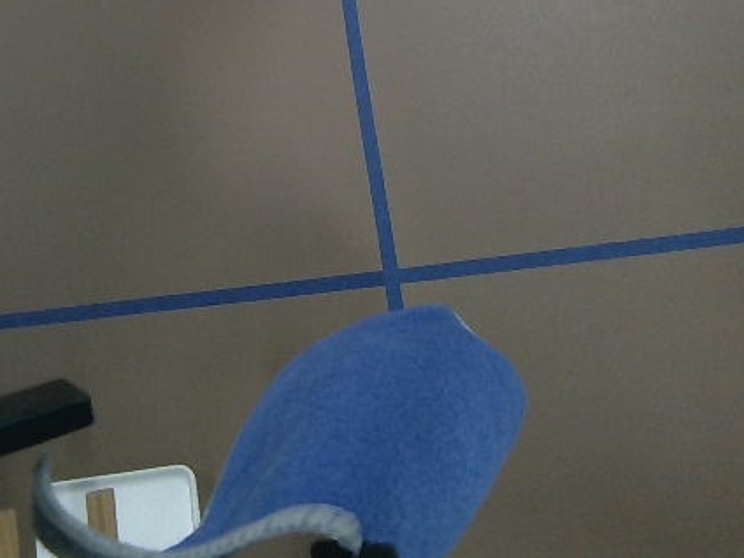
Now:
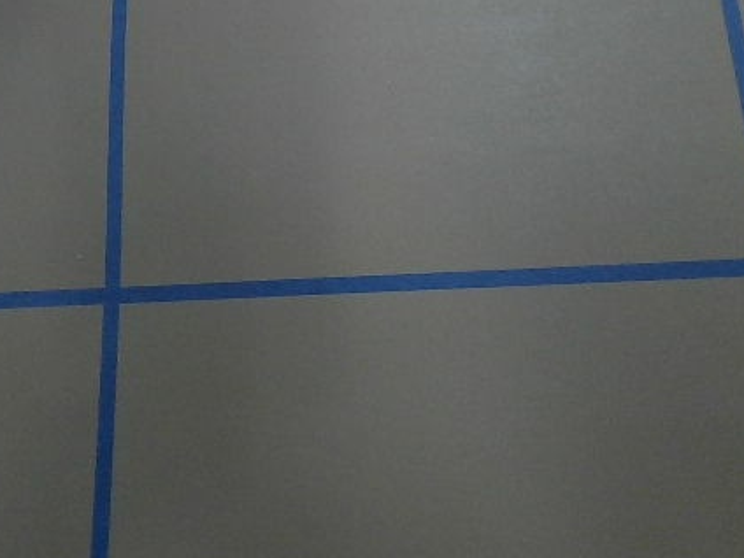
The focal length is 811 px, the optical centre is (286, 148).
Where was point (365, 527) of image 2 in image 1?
[669, 468]
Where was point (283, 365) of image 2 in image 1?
[567, 328]
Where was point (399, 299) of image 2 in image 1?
[668, 258]
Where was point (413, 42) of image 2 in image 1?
[644, 16]
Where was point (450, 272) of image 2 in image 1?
[713, 230]
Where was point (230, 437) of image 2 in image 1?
[528, 398]
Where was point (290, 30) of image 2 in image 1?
[522, 13]
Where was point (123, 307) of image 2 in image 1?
[404, 287]
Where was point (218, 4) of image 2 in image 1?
out of view
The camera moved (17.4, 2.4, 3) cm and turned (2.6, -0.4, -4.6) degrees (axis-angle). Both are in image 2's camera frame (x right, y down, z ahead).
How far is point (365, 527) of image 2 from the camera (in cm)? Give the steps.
In image 1: (669, 468)
Lens distortion: small
Without the rotation = (669, 468) rotated by (-2.6, 0.4, 4.6) degrees = (655, 543)
Parallax in x = 655 - 365 = 290 px
Pixels from centre = 655 - 286 = 369 px
Depth = (focal length * move right - pixels from centre * move ahead) / parallax = (811 * 17.4 - 369 * 3) / 290 = (14111.4 - 1107) / 290 = 13004.4 / 290 = 44.8 cm
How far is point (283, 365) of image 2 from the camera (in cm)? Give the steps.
In image 1: (567, 328)
Lens distortion: small
Without the rotation = (567, 328) rotated by (-2.6, 0.4, 4.6) degrees = (560, 390)
Parallax in x = 560 - 283 = 277 px
Pixels from centre = 560 - 286 = 274 px
Depth = (focal length * move right - pixels from centre * move ahead) / parallax = (811 * 17.4 - 274 * 3) / 277 = (14111.4 - 822) / 277 = 13289.4 / 277 = 48.0 cm
